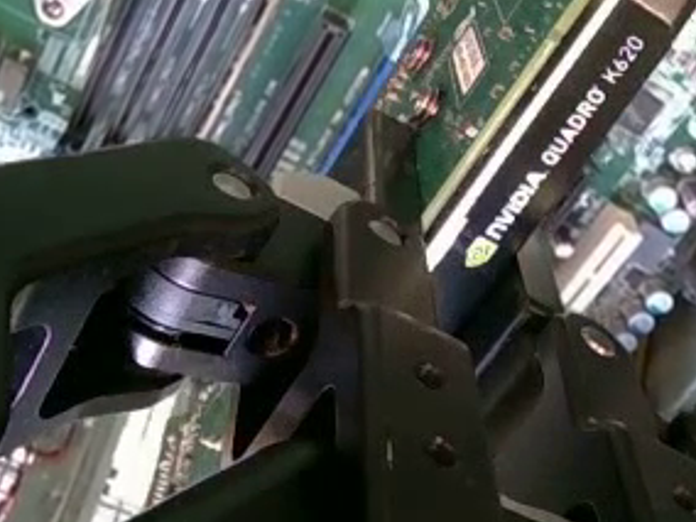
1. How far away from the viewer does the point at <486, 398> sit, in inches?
5.1 inches
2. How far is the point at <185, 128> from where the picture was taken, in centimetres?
27.7 centimetres
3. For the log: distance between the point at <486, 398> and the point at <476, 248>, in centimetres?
2.0 centimetres
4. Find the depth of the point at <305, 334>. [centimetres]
11.4 centimetres
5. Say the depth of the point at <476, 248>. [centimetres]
12.6 centimetres
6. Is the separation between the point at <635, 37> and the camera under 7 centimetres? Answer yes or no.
No
